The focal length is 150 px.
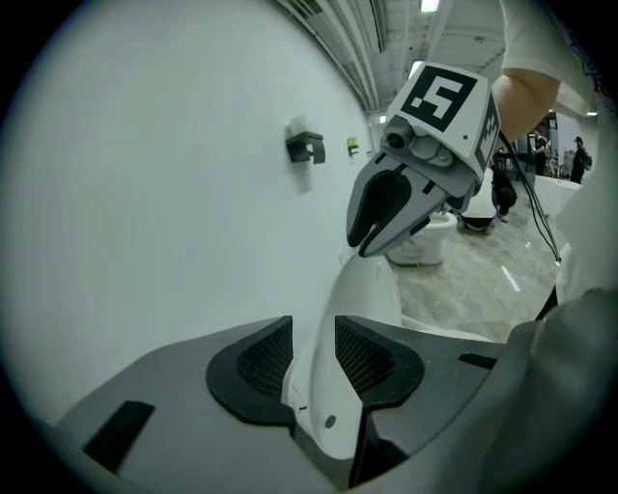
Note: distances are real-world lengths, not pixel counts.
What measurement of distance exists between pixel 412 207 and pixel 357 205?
0.06m

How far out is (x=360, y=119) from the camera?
236.5 centimetres

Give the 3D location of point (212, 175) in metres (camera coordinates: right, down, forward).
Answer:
(-0.244, -0.173, 0.300)

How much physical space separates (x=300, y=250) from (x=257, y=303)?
288 mm

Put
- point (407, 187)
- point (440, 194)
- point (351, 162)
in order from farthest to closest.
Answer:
point (351, 162) > point (407, 187) > point (440, 194)

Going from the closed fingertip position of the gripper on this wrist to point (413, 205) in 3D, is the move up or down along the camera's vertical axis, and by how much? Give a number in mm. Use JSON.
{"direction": "up", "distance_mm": 89}

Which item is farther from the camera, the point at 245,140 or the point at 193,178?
the point at 245,140

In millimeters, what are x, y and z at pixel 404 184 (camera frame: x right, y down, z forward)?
(90, -59, 124)

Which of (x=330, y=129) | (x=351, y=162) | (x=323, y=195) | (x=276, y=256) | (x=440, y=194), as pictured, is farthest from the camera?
(x=351, y=162)

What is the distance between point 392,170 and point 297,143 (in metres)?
0.54

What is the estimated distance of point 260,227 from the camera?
44.0 cm

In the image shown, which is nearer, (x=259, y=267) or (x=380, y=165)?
(x=380, y=165)

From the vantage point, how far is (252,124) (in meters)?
0.39

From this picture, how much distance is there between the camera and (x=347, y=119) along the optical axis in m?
1.46

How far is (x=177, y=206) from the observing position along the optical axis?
0.771 ft

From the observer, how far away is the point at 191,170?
0.25 meters

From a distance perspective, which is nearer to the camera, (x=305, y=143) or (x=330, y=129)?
(x=305, y=143)

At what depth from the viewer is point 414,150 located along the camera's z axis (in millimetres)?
104

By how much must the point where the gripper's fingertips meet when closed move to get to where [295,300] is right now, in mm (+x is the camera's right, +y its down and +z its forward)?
(-76, 179, 477)

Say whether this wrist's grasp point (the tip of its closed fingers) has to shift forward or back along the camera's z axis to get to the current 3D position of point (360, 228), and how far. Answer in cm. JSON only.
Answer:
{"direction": "forward", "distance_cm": 5.3}

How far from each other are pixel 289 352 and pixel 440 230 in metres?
1.32

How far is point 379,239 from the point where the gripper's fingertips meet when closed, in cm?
8.7

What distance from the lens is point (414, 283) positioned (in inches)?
39.95

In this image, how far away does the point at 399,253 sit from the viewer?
1260mm

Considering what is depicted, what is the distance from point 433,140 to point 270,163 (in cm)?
49.9

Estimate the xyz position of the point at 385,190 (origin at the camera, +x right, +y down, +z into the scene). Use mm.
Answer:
(89, -66, 161)

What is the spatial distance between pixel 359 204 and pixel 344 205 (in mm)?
1069
